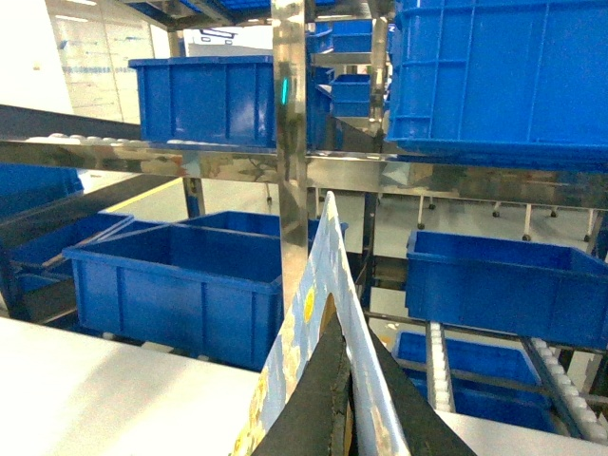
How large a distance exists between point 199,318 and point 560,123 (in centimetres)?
61.6

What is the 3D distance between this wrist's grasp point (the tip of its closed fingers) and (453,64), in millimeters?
363

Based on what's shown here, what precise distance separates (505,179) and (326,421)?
39.1cm

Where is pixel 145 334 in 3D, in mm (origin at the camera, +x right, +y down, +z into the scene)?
(-329, 196, 752)

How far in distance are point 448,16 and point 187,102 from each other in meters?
0.586

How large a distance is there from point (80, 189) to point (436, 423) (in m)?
1.194

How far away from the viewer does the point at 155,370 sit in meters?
0.611

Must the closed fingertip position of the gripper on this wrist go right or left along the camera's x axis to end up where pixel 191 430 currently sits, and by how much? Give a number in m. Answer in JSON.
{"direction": "left", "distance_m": 0.171}

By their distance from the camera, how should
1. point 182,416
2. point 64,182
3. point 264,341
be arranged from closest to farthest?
point 182,416
point 264,341
point 64,182

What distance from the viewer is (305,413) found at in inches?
2.58

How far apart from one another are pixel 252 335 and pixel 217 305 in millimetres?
83

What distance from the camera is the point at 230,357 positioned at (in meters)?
0.701

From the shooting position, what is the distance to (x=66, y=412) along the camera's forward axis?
0.540 m

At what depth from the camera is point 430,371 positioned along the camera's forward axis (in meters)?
0.750

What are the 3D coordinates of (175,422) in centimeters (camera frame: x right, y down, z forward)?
(-18.8, 25.7, 52.3)

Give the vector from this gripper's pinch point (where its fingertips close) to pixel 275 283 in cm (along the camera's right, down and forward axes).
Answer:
(-7.1, 5.8, 54.4)

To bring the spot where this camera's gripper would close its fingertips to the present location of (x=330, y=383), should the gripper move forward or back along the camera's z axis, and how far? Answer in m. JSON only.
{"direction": "back", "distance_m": 0.029}

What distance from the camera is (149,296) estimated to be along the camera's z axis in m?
0.726

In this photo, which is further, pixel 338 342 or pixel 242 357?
pixel 242 357

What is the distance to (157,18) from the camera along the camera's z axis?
1.083 meters

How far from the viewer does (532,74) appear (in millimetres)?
364

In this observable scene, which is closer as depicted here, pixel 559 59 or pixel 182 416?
pixel 559 59

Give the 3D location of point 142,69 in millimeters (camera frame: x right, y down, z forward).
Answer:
(-361, -356, 810)

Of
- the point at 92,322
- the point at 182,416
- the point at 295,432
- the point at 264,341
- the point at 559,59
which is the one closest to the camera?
the point at 295,432

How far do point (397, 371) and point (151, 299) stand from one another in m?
0.733

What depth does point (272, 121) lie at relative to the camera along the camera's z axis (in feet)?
2.527

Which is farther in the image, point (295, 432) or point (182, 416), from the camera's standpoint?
point (182, 416)
